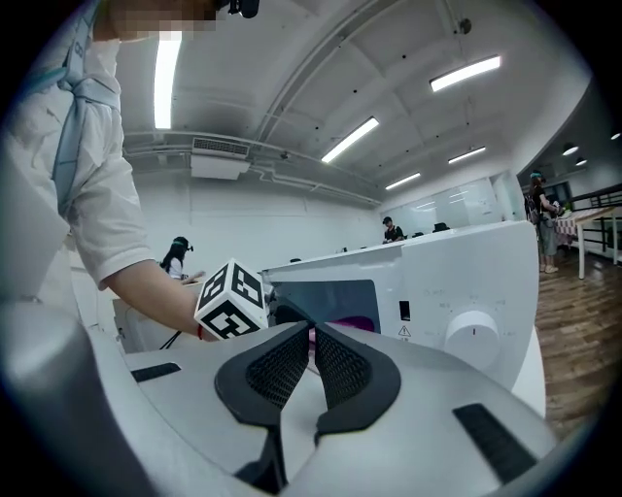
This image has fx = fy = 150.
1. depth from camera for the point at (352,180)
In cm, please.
446.5 centimeters
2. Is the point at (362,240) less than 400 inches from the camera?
Yes
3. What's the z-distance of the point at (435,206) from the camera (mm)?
3962 millimeters
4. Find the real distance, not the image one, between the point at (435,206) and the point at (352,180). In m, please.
2.982 meters
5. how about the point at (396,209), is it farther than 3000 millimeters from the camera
Yes
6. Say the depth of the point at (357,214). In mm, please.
4821 millimeters
